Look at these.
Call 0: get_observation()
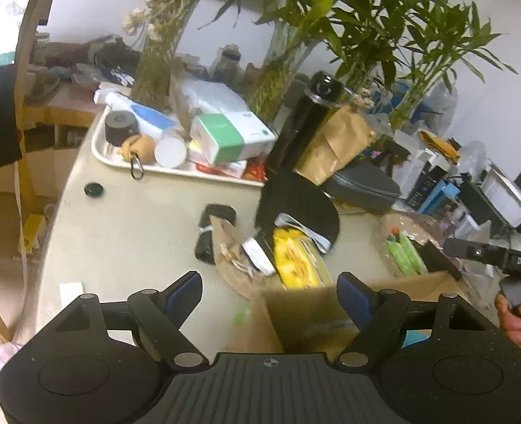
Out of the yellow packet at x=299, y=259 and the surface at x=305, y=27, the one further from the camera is the surface at x=305, y=27.
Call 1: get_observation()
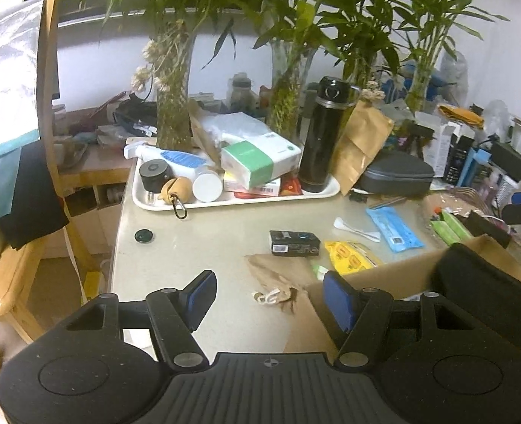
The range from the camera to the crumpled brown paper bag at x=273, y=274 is 37.7cm.
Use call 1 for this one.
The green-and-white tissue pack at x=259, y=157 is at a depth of 48.8cm.
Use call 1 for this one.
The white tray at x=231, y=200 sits 48.5cm from the camera.
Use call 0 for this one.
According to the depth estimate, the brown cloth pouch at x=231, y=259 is 33.0cm from the camera.
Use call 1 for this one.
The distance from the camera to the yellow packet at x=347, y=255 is 38.0cm.
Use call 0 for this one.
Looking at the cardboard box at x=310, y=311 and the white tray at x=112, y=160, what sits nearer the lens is the cardboard box.
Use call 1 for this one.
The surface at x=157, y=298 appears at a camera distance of 9.2cm.
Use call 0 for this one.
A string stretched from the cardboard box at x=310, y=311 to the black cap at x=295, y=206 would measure 20.5cm.
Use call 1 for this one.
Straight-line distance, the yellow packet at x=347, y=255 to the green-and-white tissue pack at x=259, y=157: 23.0cm.
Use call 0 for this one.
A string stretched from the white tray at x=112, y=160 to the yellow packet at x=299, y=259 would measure 32.4cm.
